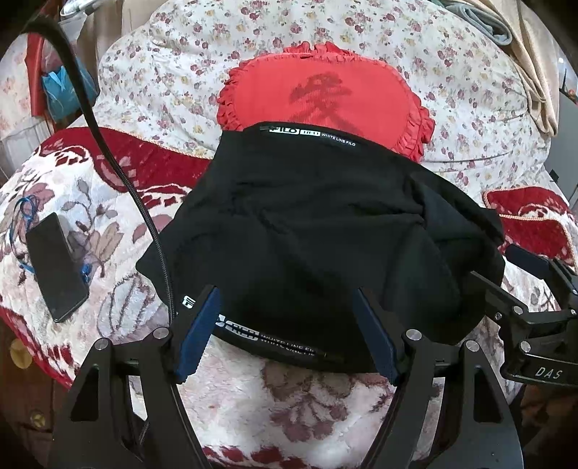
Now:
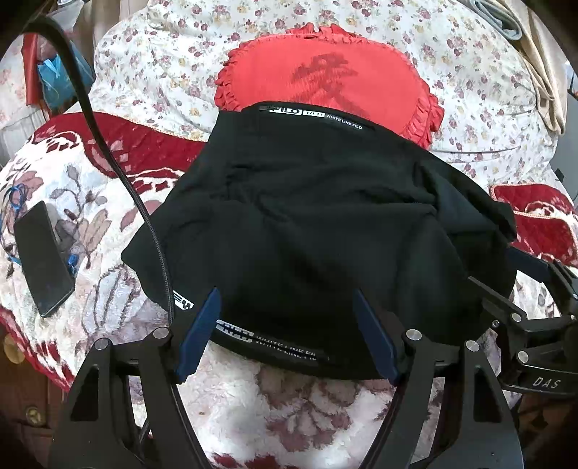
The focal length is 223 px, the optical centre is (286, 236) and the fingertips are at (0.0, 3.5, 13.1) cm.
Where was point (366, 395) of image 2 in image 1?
[361, 388]
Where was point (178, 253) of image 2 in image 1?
[191, 264]
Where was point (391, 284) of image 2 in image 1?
[381, 290]
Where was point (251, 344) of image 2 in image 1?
[257, 342]
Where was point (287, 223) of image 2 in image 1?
[287, 235]
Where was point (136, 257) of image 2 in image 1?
[150, 267]
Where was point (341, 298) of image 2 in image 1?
[341, 302]
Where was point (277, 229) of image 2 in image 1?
[279, 240]
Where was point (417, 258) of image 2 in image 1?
[405, 265]
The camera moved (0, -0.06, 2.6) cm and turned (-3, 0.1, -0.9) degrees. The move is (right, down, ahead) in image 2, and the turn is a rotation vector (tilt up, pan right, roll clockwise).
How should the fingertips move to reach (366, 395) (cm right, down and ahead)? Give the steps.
In image 1: (361, 388)
Lens distortion: too large to triangulate
Depth by eye ≈ 14.1 cm
Right of the camera ≈ 6.7 cm
Down from the camera ≈ 13.3 cm
Offset = (right, down, depth) − fingertips = (6.7, 13.3, 14.1) − (0.0, 3.5, 13.1) = (6.7, 9.8, 1.0) cm
Between the fingers? no
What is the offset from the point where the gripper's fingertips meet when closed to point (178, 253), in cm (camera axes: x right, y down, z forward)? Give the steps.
In image 1: (191, 264)
Lens distortion: too large to triangulate
Depth by eye ≈ 17.6 cm
Right of the camera ≈ -9.3 cm
Down from the camera ≈ 1.5 cm
Offset = (right, down, depth) − fingertips = (-9.3, 1.5, 17.6) − (0.0, 3.5, 13.1) = (-9.3, -2.0, 4.5) cm
Between the fingers? no
